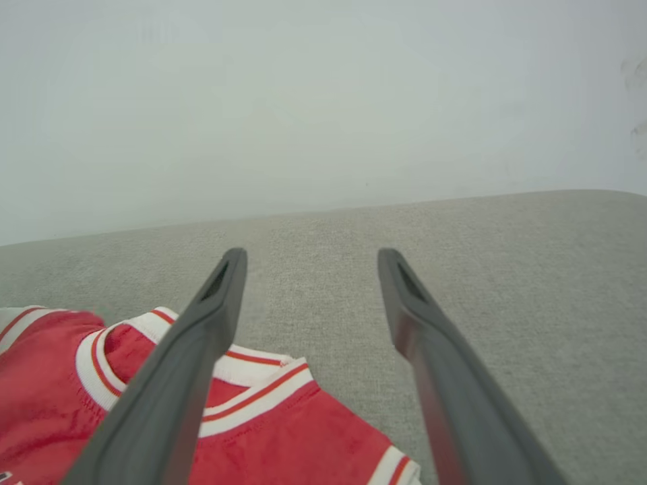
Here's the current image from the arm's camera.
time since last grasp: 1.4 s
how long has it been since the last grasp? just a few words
1.4 seconds
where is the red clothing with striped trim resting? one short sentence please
it's lying on the grey surface.
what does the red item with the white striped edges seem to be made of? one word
fabric
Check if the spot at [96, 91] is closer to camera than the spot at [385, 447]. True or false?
False
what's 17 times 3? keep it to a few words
it's 51
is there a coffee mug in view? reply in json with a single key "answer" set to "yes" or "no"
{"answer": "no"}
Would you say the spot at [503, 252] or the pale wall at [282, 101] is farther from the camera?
The pale wall at [282, 101]
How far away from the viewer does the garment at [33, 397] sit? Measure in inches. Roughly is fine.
7 in
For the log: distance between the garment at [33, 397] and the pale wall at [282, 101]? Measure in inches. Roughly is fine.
19 in
